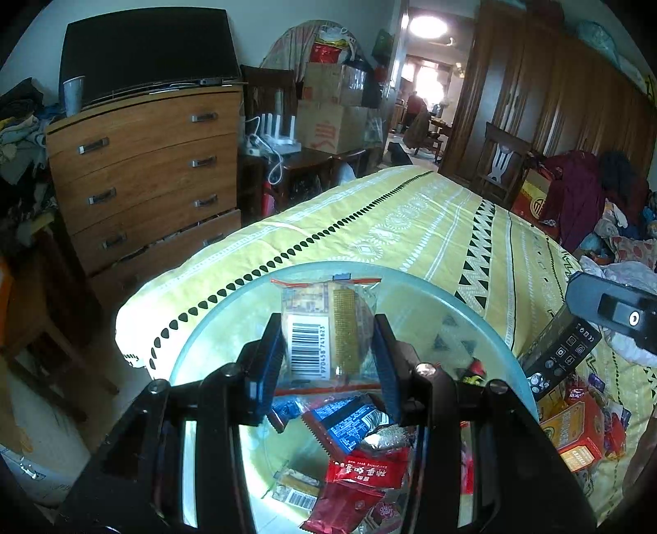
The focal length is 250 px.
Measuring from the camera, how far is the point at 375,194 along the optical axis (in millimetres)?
754

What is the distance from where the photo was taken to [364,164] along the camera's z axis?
1.911 m

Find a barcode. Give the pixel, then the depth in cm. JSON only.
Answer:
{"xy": [325, 325], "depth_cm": 10.1}

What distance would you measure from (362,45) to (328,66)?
3.221 feet

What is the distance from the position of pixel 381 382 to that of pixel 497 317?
507 mm

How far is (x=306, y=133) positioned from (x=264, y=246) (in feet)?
4.027

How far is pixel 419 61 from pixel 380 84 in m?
3.106

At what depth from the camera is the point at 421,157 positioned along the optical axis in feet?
11.631

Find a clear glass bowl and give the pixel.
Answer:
[460,304]

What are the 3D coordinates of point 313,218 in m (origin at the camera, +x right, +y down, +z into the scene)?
(-0.025, -0.096, 0.568)

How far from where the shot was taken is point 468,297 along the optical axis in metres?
0.472

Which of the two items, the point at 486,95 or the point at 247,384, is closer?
the point at 247,384

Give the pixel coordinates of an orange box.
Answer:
[575,431]

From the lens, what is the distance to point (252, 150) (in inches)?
42.79

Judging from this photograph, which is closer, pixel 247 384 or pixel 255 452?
pixel 247 384

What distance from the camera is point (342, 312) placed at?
0.106 m

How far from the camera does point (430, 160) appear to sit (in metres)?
3.524

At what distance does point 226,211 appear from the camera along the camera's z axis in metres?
1.081

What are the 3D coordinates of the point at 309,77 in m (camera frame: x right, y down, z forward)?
(-0.096, -1.166, 1.288)

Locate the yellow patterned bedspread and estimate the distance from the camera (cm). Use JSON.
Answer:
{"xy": [410, 221], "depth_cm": 66.4}
